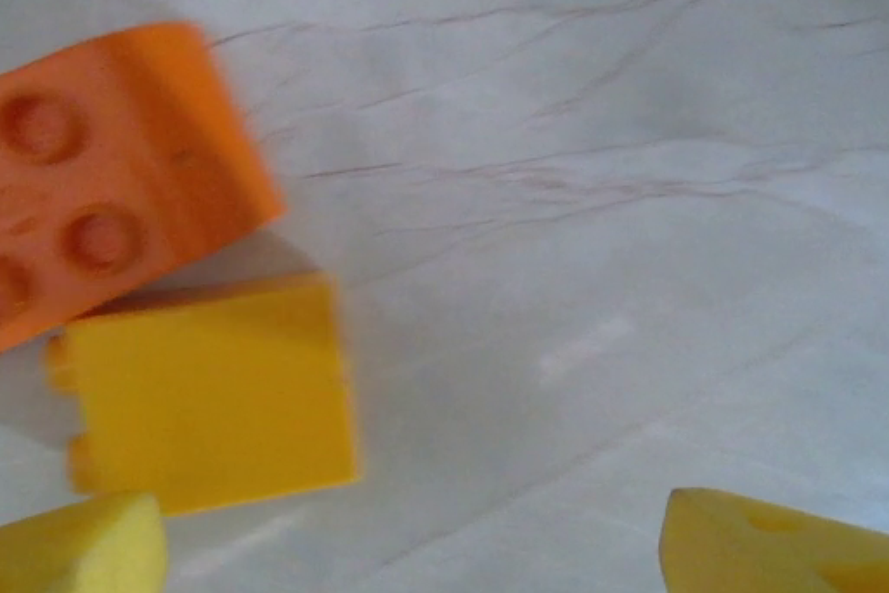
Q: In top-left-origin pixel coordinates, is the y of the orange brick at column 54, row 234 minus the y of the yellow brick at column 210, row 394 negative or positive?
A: negative
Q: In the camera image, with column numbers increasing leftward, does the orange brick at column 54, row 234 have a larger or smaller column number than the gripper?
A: larger
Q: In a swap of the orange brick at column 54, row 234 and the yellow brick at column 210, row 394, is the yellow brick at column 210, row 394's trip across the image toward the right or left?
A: left
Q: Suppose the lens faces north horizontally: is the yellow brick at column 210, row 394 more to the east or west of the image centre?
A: west
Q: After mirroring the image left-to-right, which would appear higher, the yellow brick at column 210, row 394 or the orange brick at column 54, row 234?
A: the orange brick
